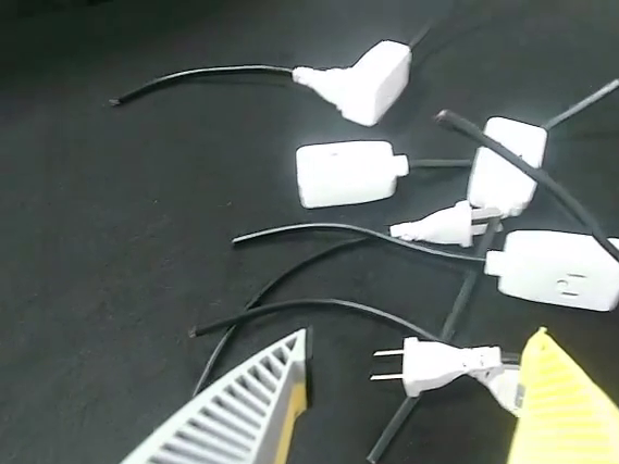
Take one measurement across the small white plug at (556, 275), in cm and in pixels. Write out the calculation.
Physical size ≈ 3.1 cm
Edges: (553, 303), (562, 233)
Apparent size = √((562 - 553)² + (303 - 233)²) = 71 px
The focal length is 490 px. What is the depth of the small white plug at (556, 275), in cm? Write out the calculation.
Distance = focal length · physical size / apparent size = 490 · 3.1 / 71 = 21.4 cm
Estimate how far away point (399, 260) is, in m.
0.234
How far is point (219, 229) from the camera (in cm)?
24.4
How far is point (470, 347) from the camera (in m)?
0.213
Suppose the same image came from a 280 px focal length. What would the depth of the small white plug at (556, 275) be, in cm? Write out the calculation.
Distance = focal length · physical size / apparent size = 280 · 3.1 / 71 = 12.2 cm
